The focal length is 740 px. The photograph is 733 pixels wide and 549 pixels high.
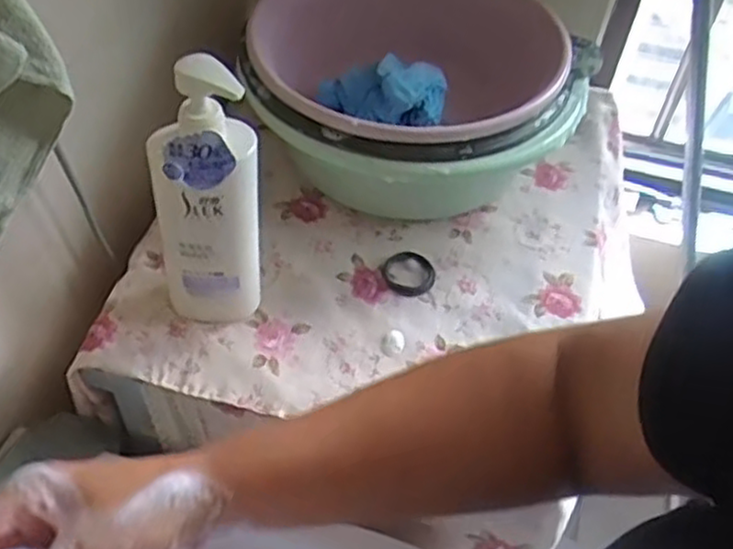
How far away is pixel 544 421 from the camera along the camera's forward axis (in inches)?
14.26

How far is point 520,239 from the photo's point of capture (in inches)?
32.40

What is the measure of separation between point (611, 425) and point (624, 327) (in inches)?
2.04

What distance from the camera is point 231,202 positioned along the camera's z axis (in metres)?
0.614

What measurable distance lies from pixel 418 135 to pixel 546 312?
0.735 feet

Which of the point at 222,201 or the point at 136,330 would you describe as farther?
the point at 136,330

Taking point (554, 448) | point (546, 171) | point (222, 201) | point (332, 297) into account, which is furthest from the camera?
point (546, 171)

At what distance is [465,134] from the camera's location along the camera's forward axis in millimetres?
710

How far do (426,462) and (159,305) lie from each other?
0.426 meters

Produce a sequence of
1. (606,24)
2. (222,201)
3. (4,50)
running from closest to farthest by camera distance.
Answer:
(4,50) → (222,201) → (606,24)

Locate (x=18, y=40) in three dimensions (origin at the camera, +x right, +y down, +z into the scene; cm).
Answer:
(-19.1, -12.8, 40.4)

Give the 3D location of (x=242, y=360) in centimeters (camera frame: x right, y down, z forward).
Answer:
(-11.6, 8.0, 68.9)

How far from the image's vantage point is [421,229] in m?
0.821

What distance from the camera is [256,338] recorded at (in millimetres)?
711

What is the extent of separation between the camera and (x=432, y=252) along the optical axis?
2.611 feet

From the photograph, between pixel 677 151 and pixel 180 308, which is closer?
pixel 180 308

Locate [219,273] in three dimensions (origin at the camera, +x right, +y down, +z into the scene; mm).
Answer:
(-133, -1, 664)

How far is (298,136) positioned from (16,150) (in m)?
0.309

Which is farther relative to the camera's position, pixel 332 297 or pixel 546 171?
pixel 546 171

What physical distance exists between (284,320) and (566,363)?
0.404 metres

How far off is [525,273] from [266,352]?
28.8 centimetres

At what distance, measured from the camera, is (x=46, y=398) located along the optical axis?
30.14 inches

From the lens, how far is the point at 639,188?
48.75 inches
